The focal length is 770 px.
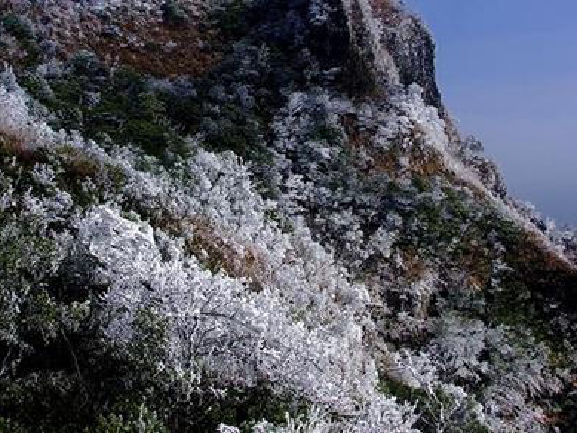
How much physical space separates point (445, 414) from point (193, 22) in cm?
2268

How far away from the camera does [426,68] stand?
35380 millimetres

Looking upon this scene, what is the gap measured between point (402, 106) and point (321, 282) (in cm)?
1181

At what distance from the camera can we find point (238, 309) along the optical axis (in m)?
10.6

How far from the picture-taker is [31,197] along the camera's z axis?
12261mm

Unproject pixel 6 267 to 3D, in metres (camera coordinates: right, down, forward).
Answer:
(-3.67, 0.67, 10.22)

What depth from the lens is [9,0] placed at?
2827cm

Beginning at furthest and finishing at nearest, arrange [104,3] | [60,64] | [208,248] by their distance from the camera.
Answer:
[104,3] → [60,64] → [208,248]

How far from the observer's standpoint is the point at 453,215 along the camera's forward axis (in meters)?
24.1

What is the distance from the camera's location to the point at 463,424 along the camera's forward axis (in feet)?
50.0

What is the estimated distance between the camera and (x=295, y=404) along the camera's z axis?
1013 centimetres

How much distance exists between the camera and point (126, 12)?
100 feet

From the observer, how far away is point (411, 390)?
15294mm

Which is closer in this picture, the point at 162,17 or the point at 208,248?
the point at 208,248

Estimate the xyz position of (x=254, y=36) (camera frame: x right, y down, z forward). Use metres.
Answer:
(-1.34, -7.10, 30.49)

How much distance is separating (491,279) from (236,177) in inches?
319

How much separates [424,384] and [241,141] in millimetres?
10977

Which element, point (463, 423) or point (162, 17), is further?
point (162, 17)

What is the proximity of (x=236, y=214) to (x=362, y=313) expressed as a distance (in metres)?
3.95

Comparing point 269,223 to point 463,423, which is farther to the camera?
point 269,223

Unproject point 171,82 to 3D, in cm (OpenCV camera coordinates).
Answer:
(-404, -463, 2683)

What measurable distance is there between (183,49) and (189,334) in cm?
2131

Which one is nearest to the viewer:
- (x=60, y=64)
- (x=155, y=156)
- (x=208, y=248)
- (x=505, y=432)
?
(x=208, y=248)
